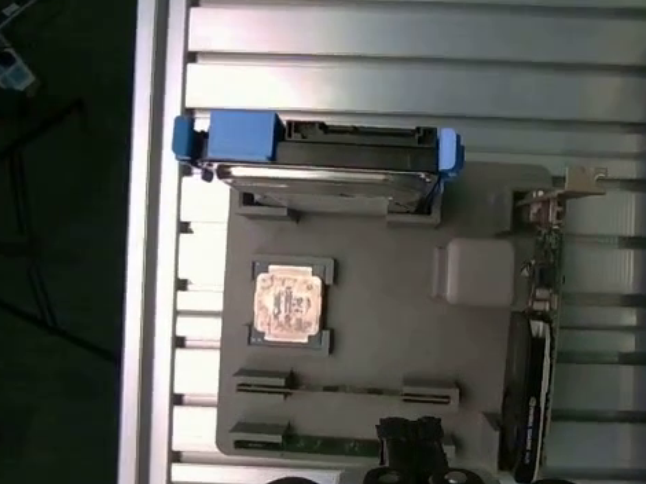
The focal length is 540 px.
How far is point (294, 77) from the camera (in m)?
0.38
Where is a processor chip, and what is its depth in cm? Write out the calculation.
Location: (287, 303)
Edge pixels: (285, 341), (290, 265)
Span in the image = √((290 − 285)² + (341 − 265)²) = 76 px
Physical span ≈ 4.9 cm
Depth = focal length × physical span / span in the image = 540 × 4.9 / 76 = 34.8 cm
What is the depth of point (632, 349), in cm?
36.8
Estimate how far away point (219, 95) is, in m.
0.38
